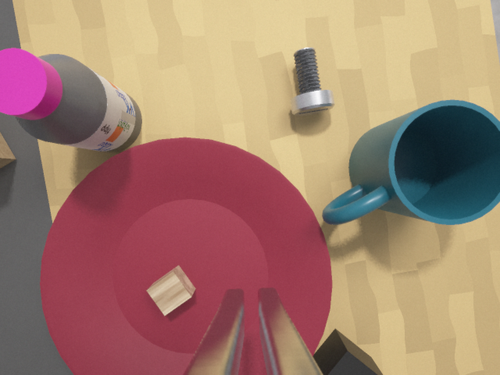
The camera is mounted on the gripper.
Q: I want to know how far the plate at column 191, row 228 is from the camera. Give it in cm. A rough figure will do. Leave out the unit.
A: 26
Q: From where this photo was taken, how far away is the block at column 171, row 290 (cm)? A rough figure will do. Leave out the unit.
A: 24
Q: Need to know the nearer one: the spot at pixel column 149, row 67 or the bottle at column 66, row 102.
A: bottle at column 66, row 102
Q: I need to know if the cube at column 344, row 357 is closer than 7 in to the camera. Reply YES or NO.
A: NO
